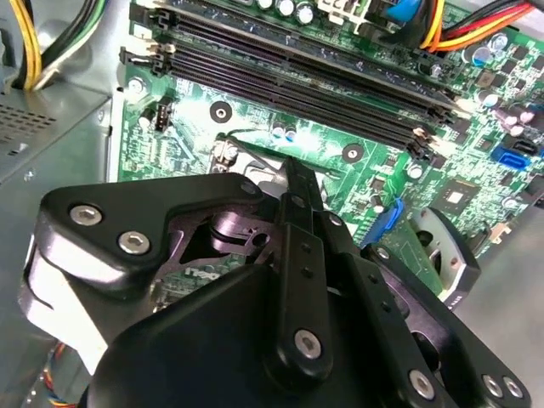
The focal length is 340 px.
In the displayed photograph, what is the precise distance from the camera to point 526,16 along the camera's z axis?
150 mm

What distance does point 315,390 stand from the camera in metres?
0.06

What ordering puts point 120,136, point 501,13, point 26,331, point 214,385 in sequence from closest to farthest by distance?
point 214,385 < point 501,13 < point 26,331 < point 120,136

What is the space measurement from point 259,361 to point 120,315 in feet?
0.10

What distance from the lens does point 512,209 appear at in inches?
8.13

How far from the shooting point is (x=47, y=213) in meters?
0.07

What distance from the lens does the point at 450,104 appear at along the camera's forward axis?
14.2 centimetres

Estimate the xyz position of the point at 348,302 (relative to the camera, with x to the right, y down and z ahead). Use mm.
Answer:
(21, 28, 92)

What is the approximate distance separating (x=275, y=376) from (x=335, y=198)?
0.499 ft

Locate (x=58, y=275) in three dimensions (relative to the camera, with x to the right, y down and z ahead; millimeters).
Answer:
(-44, 16, 69)

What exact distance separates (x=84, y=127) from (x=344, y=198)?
5.69 inches

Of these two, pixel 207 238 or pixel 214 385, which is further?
pixel 207 238

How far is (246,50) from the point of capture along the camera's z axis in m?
0.15

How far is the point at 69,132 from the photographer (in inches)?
5.59

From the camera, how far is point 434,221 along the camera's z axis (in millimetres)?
170

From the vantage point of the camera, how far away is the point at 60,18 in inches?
6.23

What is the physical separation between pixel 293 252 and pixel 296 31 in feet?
0.35

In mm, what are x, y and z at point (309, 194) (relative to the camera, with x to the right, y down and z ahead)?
(16, -3, 142)

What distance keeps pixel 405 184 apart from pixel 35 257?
0.18m

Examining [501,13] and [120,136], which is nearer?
[501,13]

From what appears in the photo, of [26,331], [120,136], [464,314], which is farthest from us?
[464,314]

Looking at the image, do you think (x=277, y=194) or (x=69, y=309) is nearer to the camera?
(x=69, y=309)
